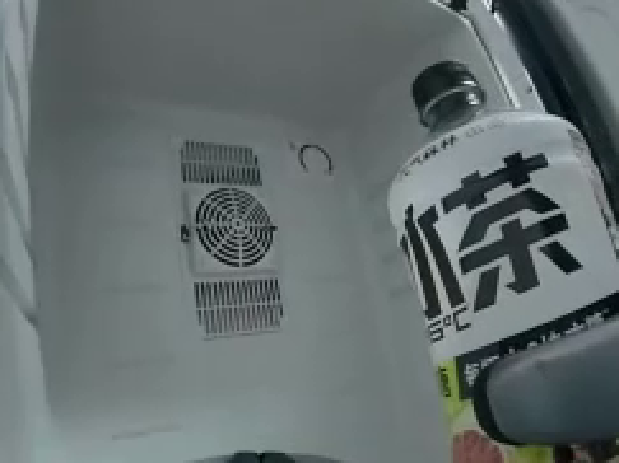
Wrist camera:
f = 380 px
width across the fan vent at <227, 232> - 3 inches
